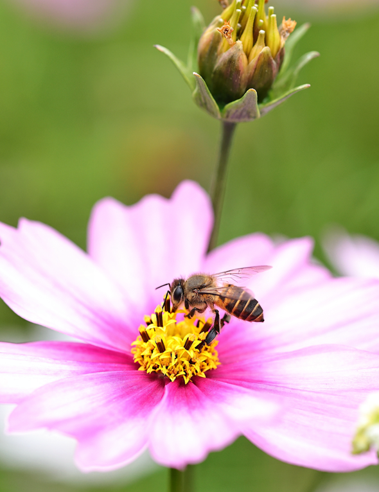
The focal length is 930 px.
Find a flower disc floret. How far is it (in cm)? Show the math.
Pixel: (175, 345)
Opposite edges: (137, 337), (218, 356)
Size in pixels = √((218 − 137)² + (356 − 337)²) = 83 px
True size ≈ 1.2 cm
Distance from the camera = focal length × true size ÷ size in pixels = 930 × 1.2 ÷ 83 = 13.4 cm
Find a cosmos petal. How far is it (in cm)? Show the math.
Pixel: (94, 414)
Opposite edges: (9, 415), (149, 414)
Size in pixels = √((149 − 9)² + (415 − 414)²) = 140 px
True size ≈ 1.6 cm
Distance from the camera = focal length × true size ÷ size in pixels = 930 × 1.6 ÷ 140 = 10.6 cm
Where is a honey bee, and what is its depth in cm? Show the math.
Pixel: (218, 296)
Opposite edges: (160, 286), (257, 301)
Size in pixels = √((257 − 160)² + (301 − 286)²) = 98 px
True size ≈ 1.5 cm
Distance from the camera = focal length × true size ÷ size in pixels = 930 × 1.5 ÷ 98 = 14.2 cm
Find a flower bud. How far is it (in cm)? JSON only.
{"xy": [230, 74], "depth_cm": 11.2}
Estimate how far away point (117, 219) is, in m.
0.148
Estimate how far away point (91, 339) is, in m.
0.127
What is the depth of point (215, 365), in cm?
13.1
